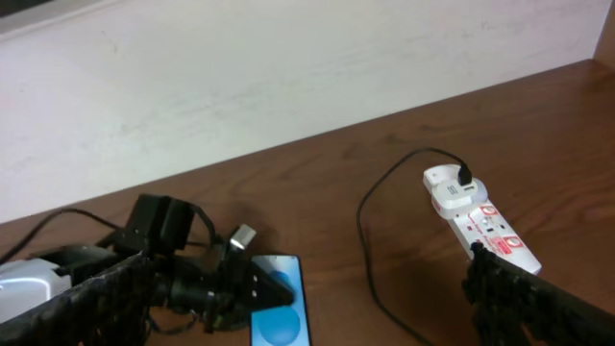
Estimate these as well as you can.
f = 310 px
(1) If I'm looking through this camera, how far away is the white power strip?
Options: 755mm | 241mm | 1335mm | 427mm
Solution: 427mm
(2) What's the horizontal offset of the white power strip from the tool tip in this view?
Options: left: 238mm | right: 238mm
Solution: right: 238mm
